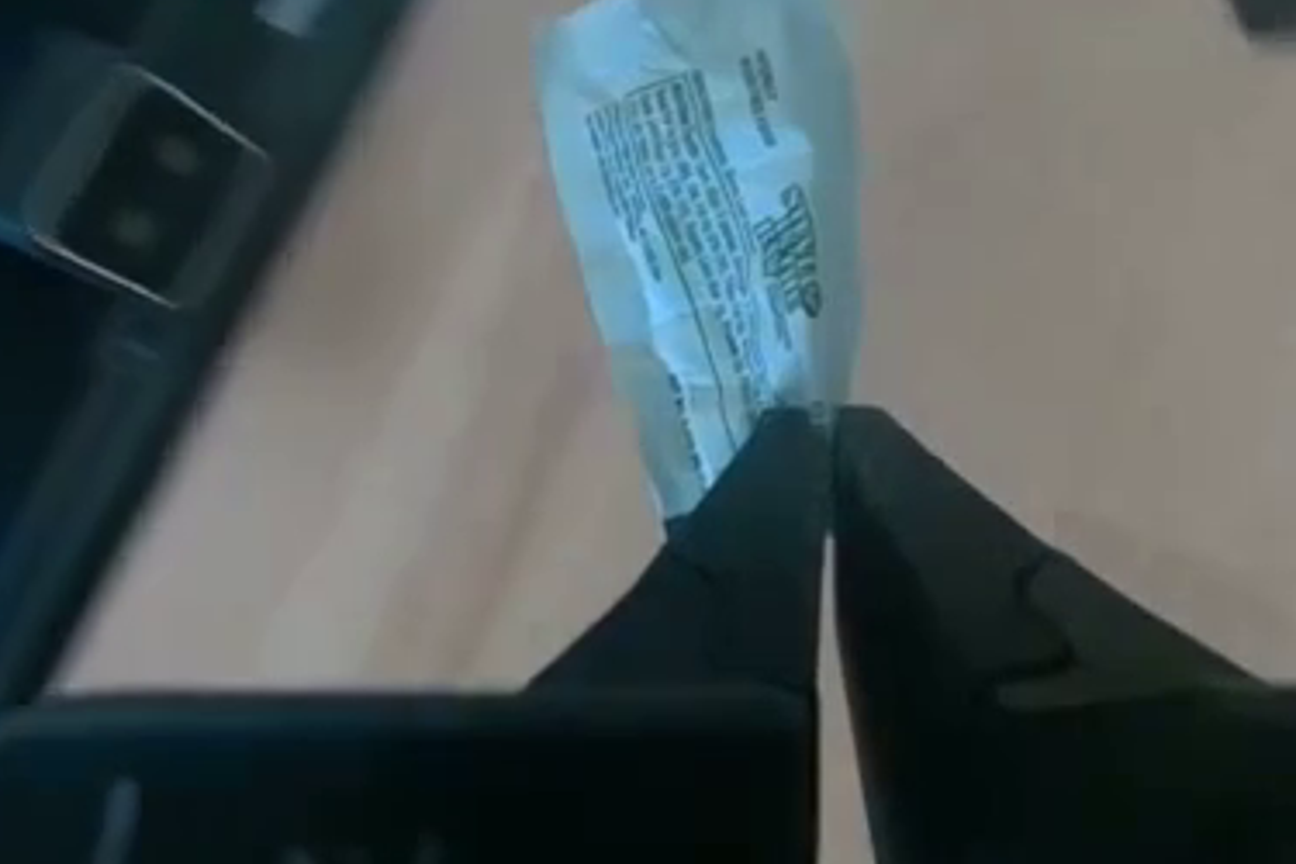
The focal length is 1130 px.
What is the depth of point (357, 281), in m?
0.265
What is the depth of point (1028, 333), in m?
0.215
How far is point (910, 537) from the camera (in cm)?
7.7
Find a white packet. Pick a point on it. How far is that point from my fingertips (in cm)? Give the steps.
Where the fingertips would meet: at (800, 490), depth ≈ 10.9 cm
White packet: at (689, 74), depth ≈ 11.3 cm
Forward = object depth - fingertip depth = 11.3 - 10.9 = 0.4 cm
Right of the fingertips ≈ -1.1 cm
Down from the fingertips ≈ -4.1 cm
Straight-line distance = sqrt(forward^2 + right^2 + down^2) = sqrt(0.4^2 + (-1.1)^2 + (-4.1)^2) = 4.3 cm
